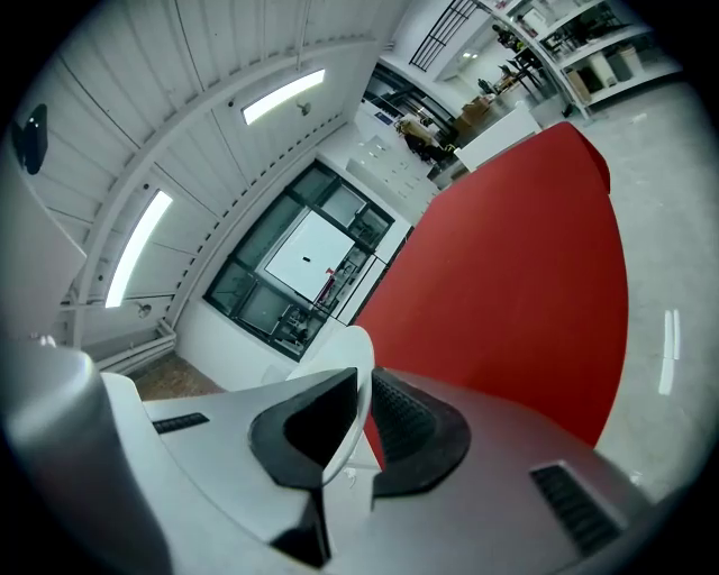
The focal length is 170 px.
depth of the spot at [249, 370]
2.03 meters

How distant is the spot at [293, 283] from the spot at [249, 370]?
1.46 meters

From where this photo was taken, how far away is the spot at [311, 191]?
2.53 meters

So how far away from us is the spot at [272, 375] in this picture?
1.90 meters

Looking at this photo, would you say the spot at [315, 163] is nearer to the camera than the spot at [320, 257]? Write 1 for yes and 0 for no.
0

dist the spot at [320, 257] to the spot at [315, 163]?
1.87 meters

